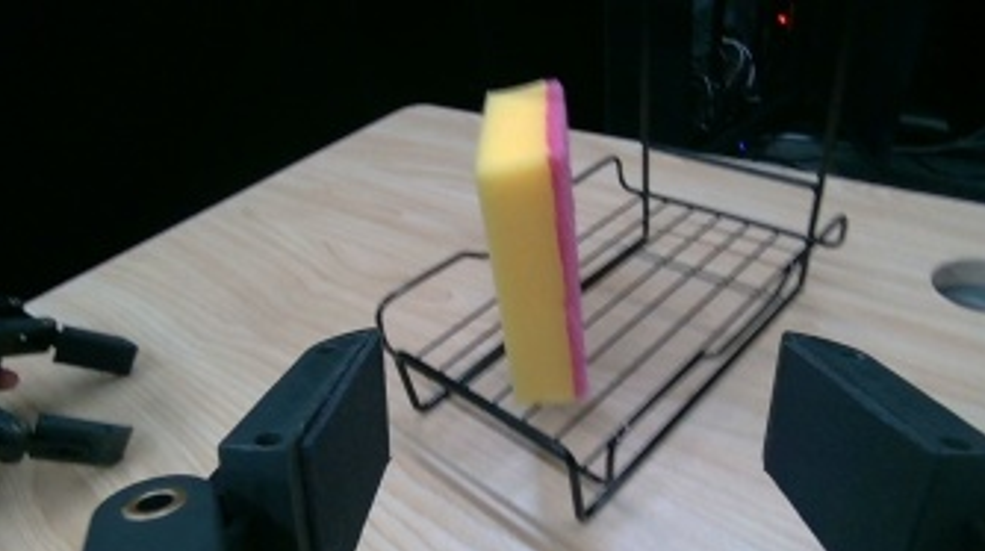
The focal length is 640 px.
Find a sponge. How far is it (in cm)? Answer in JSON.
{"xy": [520, 154], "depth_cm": 20.2}
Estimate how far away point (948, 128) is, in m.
1.791
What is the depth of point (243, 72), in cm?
87.7
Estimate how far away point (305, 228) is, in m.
0.505
